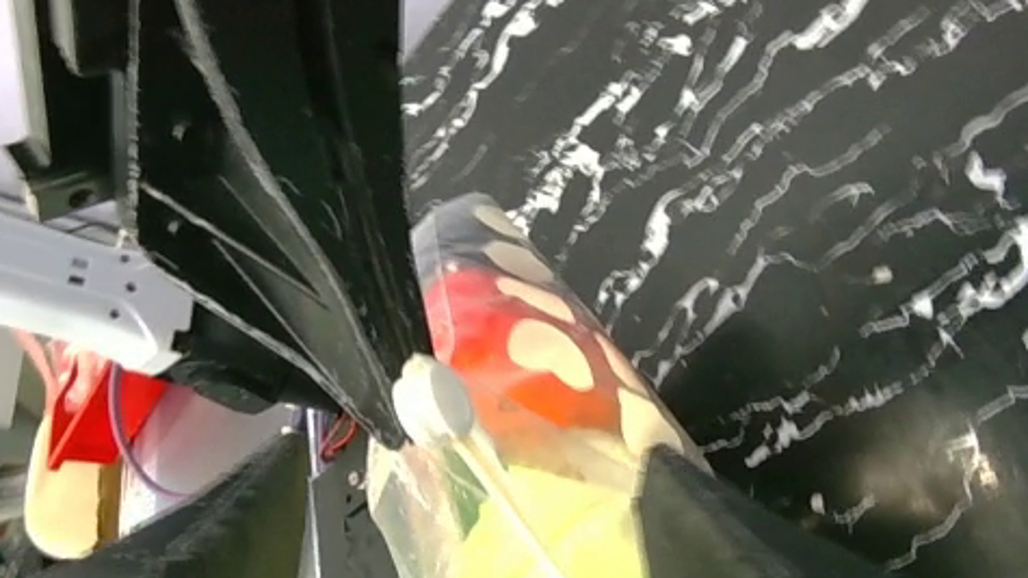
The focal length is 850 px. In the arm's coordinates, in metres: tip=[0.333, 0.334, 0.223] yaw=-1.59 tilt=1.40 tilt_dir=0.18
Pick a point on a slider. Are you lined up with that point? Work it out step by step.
Slider: pixel (433, 399)
Where the gripper would land if it went straight down: (968, 575)
Gap right in the image ≈ -0.019 m
Gap up in the image ≈ 0.018 m
Image right, in the arm's axes = (cos(yaw), sin(yaw)) = (cos(-1.59), sin(-1.59)) = (-0.019, -1.000)
Image up, in the arm's axes = (-sin(yaw), cos(yaw)) = (1.000, -0.019)
Move = gap right · image right + gap up · image up = -0.019 · (-0.019, -1.000) + 0.018 · (1.000, -0.019) = (0.018, 0.019) m
New position = tip + move = (0.333, 0.334) + (0.018, 0.019) = (0.351, 0.353) m
Length of the move = √(0.018² + 0.019²) = 0.026 m
Lined up (within 0.02 m)? 0.026 ≥ 0.02, so no
